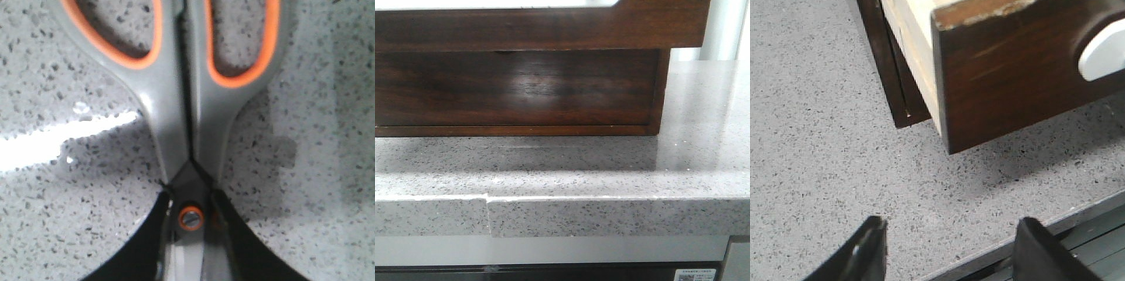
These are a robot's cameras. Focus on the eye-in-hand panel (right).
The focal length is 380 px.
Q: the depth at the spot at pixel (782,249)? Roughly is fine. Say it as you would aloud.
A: twenty-eight centimetres
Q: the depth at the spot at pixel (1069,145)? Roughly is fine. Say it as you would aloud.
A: thirty centimetres
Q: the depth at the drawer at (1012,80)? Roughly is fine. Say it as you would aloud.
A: fourteen centimetres
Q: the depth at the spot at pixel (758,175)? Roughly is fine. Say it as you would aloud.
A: thirty-one centimetres
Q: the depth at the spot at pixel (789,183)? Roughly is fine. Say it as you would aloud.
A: thirty-one centimetres
